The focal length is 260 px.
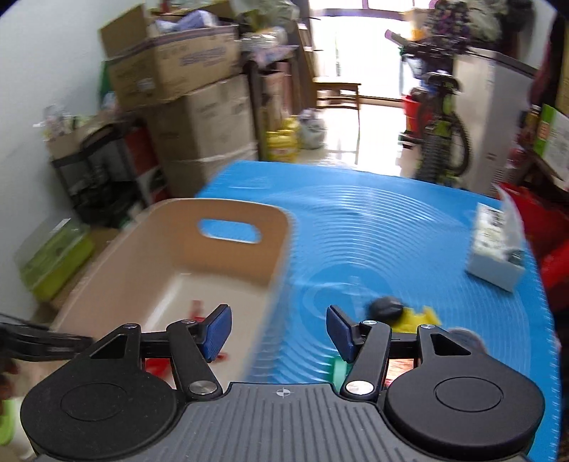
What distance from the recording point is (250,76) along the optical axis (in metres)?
0.976

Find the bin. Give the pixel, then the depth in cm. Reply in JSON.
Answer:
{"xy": [227, 248], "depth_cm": 33.4}

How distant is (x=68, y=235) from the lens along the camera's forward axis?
69.7 centimetres

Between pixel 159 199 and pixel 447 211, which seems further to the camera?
pixel 159 199

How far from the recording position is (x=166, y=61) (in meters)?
0.591

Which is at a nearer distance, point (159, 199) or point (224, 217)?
point (224, 217)

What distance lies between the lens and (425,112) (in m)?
1.232

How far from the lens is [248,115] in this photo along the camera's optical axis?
3.468 feet

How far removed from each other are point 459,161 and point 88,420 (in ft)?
5.070

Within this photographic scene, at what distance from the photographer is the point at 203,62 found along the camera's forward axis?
2.374 feet

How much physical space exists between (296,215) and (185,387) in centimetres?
40.5

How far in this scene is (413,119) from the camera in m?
1.612

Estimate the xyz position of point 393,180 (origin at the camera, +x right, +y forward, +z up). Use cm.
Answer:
(23.0, 50.0, 14.4)

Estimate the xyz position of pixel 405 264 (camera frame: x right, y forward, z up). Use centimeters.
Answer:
(17.3, 34.5, -1.9)

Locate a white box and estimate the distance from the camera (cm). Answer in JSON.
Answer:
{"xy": [496, 248], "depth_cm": 27.7}

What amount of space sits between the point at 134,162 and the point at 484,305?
3.720 feet

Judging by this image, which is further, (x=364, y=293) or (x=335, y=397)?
(x=364, y=293)

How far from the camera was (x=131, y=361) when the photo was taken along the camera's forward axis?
0.063 m

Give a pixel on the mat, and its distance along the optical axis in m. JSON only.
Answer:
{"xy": [391, 231], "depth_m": 0.396}

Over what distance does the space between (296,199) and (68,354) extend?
42.7cm
